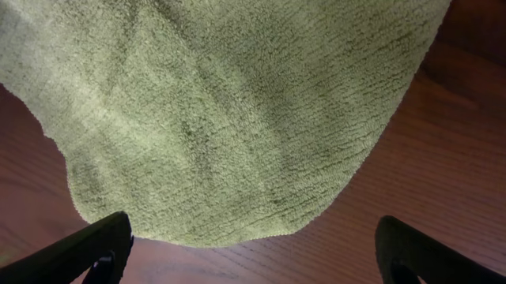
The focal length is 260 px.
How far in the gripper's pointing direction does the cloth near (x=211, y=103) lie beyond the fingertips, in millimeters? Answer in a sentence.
The along-axis distance from the fingertips to the cloth near (x=211, y=103) works out to 81 millimeters.
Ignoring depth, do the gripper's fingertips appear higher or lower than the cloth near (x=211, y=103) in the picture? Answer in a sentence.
In the picture, the gripper's fingertips appear lower than the cloth near (x=211, y=103).
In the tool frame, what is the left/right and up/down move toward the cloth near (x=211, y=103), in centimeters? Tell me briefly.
Shift 2.5 centimeters to the left and 2.6 centimeters up.
